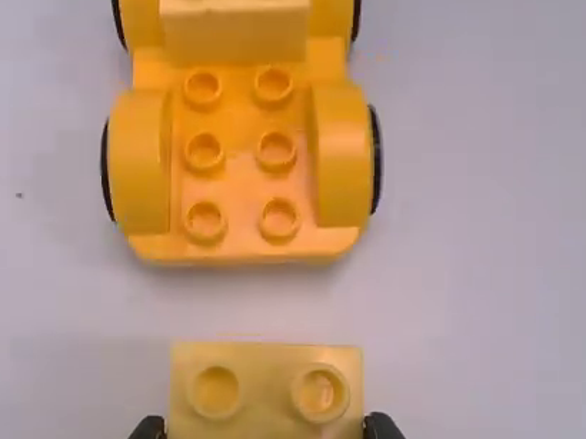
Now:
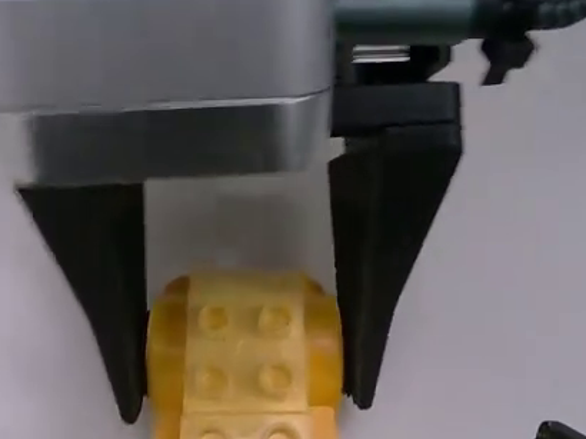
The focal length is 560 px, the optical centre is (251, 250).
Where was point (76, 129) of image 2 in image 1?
moved
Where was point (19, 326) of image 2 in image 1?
[22, 13]
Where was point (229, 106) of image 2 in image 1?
moved
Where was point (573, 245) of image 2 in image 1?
out of view
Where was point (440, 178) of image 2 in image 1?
moved
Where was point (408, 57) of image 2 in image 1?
out of view
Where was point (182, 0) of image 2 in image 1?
out of view
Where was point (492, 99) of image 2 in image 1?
out of view
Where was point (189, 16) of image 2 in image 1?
out of view
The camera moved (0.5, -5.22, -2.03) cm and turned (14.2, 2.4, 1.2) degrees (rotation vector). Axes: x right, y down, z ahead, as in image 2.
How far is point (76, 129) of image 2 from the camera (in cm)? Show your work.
In image 1: it moved, so can't triangulate
Depth ≈ 6.5 cm
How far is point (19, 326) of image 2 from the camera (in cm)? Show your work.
In image 1: (22, 13)
Lens distortion: small
Corrected for the turn = (22, 13) rotated by (-14.2, -2.4, -1.2) degrees = (8, 166)
Disparity in y = 166 − 326 = -160 px
Pixels from centre = 166 − 250 = -84 px
Depth = (focal length × move down − pixels from centre × move ahead) / disparity = (560 × (-5.22) − (-84) × (-2.03)) / (-160) = (-2923.2 − 170.52) / (-160) = -3093.72 / (-160) = 19.3 cm
